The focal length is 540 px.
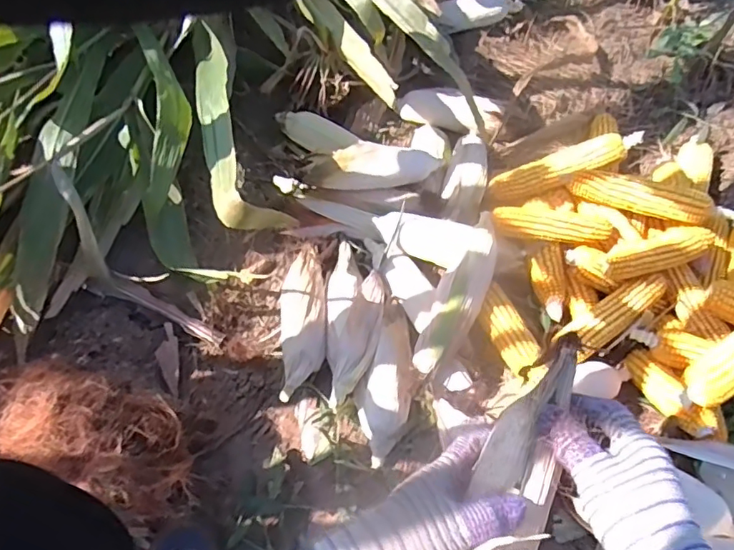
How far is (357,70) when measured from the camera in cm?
83.3

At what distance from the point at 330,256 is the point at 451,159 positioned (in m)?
0.261

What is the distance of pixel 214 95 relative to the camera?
2.480 feet

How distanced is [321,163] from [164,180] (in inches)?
8.86

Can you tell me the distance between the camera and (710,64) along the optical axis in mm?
947

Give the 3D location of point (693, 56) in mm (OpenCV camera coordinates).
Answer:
(602, -402, 982)

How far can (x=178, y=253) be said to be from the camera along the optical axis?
82.1cm

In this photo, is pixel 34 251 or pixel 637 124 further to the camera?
pixel 637 124

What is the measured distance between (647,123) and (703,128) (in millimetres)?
94

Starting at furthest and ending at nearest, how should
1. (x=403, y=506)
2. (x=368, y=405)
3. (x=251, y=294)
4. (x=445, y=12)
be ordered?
1. (x=445, y=12)
2. (x=251, y=294)
3. (x=368, y=405)
4. (x=403, y=506)

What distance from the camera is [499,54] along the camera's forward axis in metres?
1.046

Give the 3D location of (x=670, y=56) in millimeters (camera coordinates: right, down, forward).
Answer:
(572, -412, 1005)

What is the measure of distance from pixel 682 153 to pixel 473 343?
0.509 meters

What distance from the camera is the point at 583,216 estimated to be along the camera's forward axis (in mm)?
801

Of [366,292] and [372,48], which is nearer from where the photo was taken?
[366,292]

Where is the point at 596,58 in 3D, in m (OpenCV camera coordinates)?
(0.435, -0.411, 1.015)

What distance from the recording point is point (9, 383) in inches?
24.85

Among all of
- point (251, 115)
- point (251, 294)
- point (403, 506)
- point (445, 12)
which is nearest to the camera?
point (403, 506)

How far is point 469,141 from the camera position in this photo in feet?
2.955

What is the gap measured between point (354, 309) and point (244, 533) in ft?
1.003

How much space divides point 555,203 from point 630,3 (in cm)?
57.5

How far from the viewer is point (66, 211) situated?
28.93 inches
